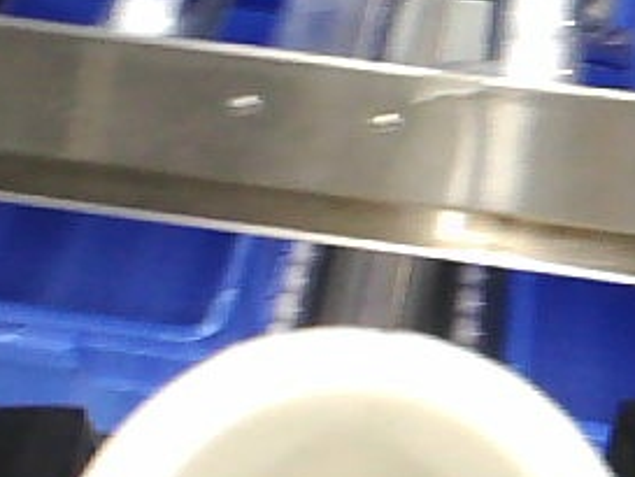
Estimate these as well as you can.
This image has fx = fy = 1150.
Q1. Can you tell how far the spot at pixel (619, 161) is from the camera?
A1. approx. 0.445 m

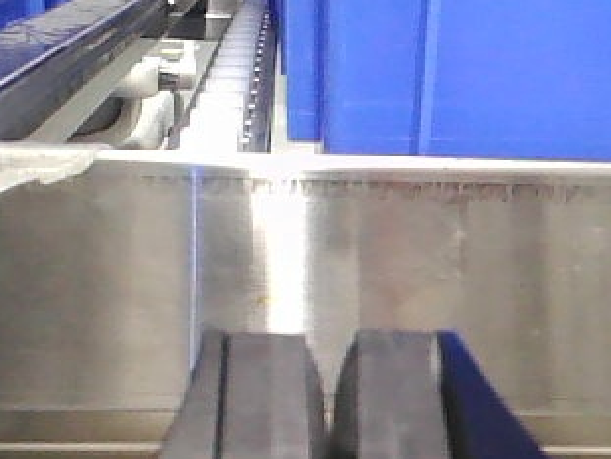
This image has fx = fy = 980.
Q2. Can you tell how far the spot at pixel (321, 238) is from the camera?
A2. approx. 0.251 m

